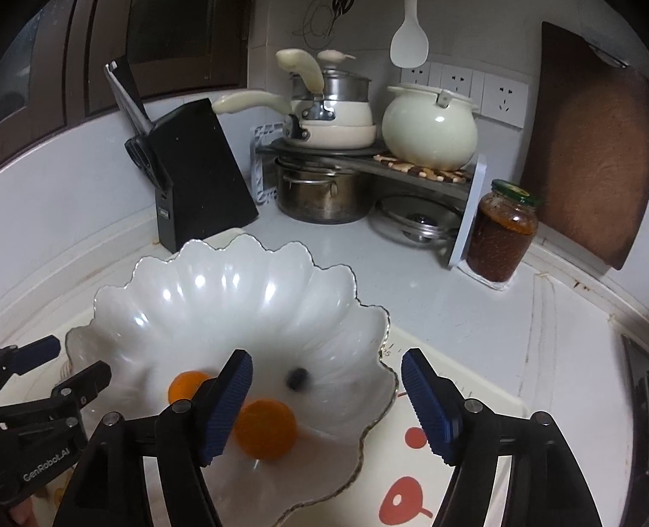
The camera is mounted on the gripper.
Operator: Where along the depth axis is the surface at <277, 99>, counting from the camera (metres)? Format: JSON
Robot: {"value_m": 0.335}
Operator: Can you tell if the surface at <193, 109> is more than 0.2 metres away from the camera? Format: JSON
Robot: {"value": true}
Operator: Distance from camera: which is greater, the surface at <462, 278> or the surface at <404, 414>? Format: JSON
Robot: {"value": "surface at <462, 278>"}
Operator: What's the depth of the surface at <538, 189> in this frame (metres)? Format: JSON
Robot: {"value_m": 0.338}
